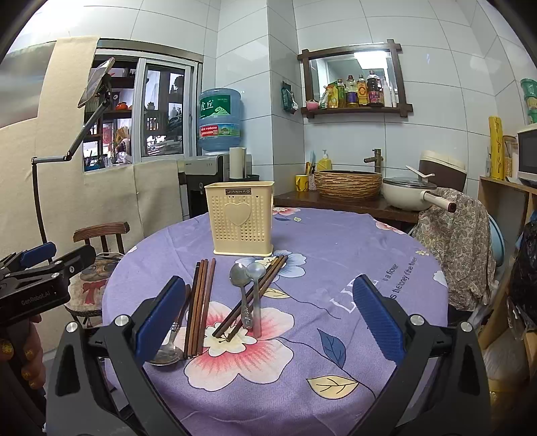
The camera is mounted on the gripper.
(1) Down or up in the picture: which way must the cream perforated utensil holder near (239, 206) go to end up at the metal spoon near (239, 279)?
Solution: down
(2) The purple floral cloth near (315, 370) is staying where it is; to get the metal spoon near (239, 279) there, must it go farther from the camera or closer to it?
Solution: closer
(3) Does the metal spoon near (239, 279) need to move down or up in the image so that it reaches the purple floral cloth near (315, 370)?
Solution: down
